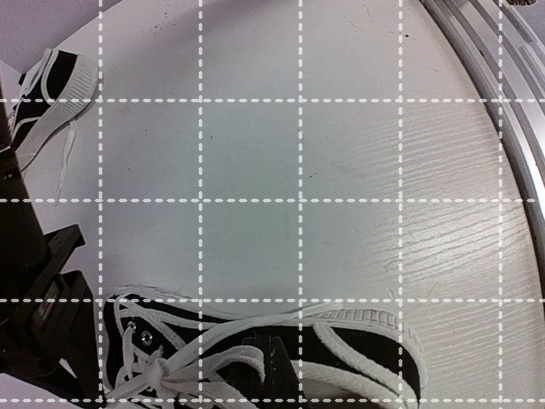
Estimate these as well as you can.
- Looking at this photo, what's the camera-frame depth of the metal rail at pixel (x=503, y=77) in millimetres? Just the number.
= 159
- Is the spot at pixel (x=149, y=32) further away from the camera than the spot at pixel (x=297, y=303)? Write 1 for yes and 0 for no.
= 1
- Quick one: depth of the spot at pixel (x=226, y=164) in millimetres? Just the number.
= 221
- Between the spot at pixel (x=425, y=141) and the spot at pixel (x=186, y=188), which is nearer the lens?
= spot at pixel (x=425, y=141)
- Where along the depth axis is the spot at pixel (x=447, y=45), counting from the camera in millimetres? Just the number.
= 191
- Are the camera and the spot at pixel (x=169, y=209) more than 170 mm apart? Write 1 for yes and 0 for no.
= 1
